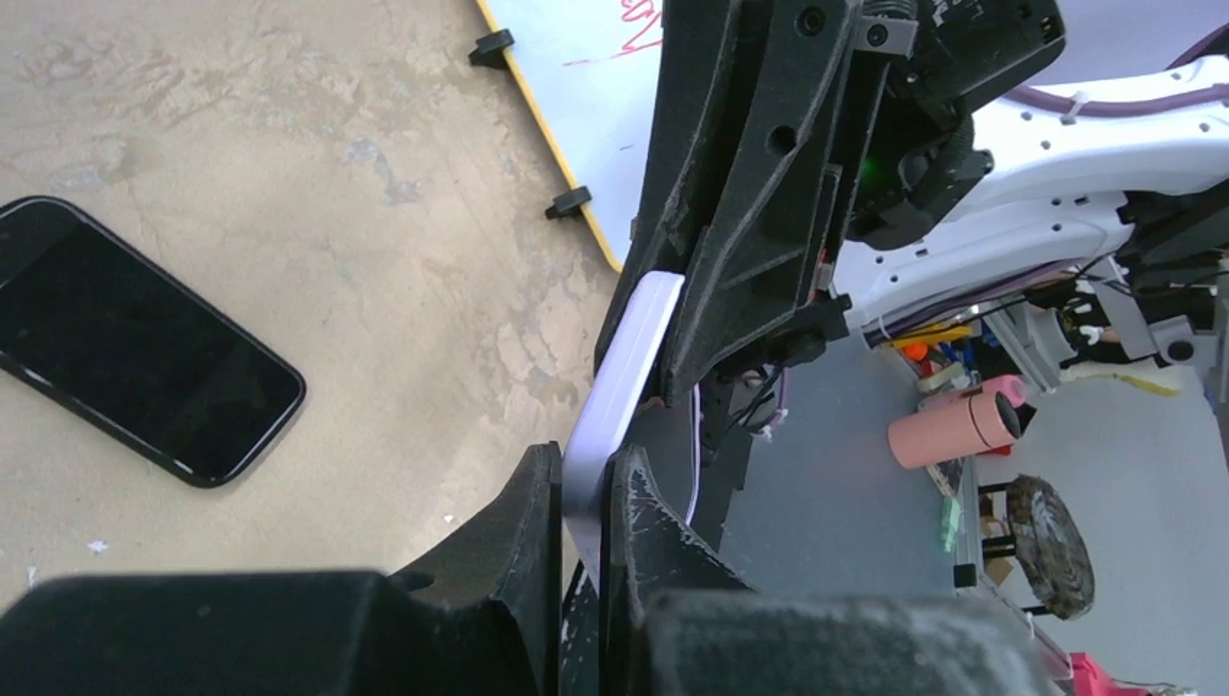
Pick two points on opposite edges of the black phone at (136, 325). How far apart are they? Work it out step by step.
True size ≈ 7.6 cm
Endpoints: (73, 411), (171, 278)
Size in the image = √((171 − 73)² + (411 − 278)²) = 165 px
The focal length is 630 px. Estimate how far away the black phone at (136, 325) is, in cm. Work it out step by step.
Depth = focal length × true size / size in the image = 630 × 7.6 / 165 = 29.0 cm
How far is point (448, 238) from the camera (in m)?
0.452
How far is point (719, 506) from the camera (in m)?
0.532
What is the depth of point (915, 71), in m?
0.240
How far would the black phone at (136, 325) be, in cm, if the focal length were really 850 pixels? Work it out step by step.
Depth = focal length × true size / size in the image = 850 × 7.6 / 165 = 39.2 cm
